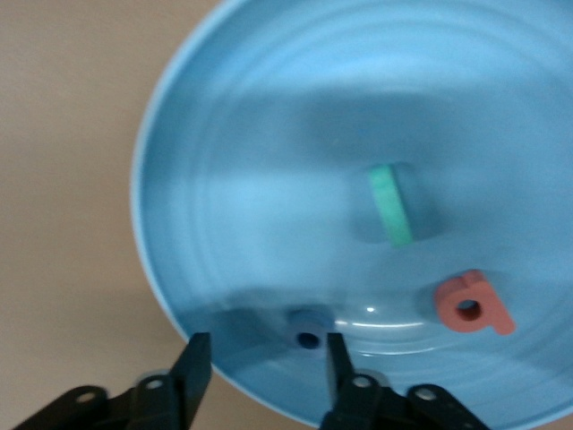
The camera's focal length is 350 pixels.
**Question:** Up or down from the gripper's aim in the wrist cam: how far to the blue plate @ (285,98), in centimetres?
**Answer:** 10.9 cm up.

**Question:** Distance of the blue plate from the lens, in centimetres?
**Answer:** 12.9 cm.

**Question:** How far does the blue plate sit to either side of the jaws, in centimetres?
**Answer:** My estimate is 0.9 cm right.

